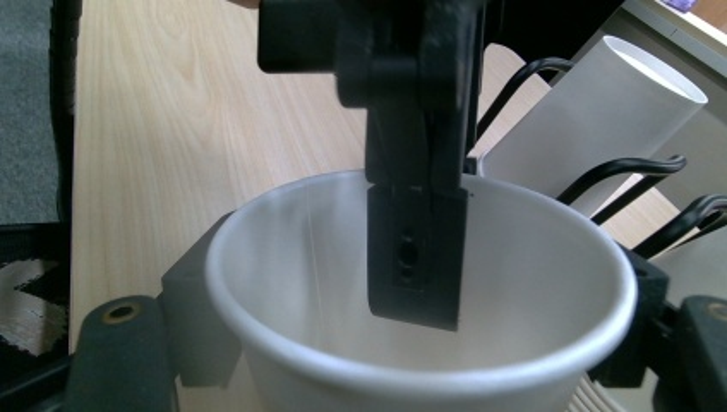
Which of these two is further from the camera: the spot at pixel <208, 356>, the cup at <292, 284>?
the cup at <292, 284>

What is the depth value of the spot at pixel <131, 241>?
roughly 19.0 cm

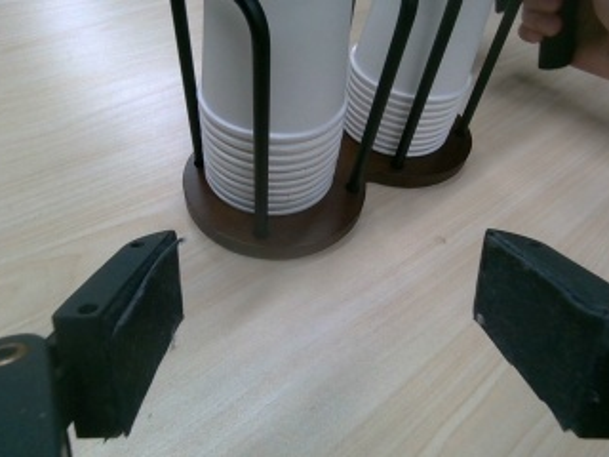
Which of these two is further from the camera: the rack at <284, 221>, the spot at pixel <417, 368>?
the rack at <284, 221>

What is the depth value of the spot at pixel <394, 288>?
roughly 21.6 cm

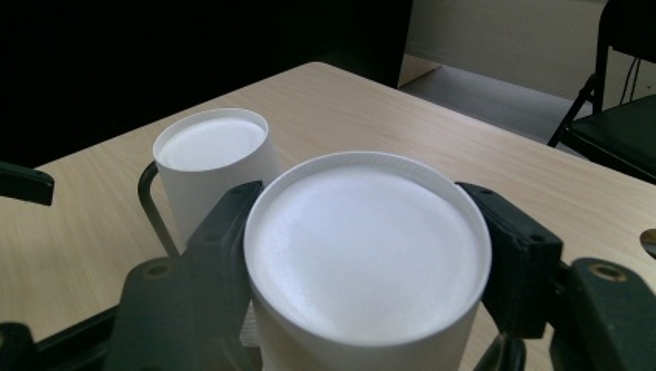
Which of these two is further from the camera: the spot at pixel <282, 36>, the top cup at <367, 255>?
the spot at pixel <282, 36>

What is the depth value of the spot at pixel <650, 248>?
roughly 28.1 cm

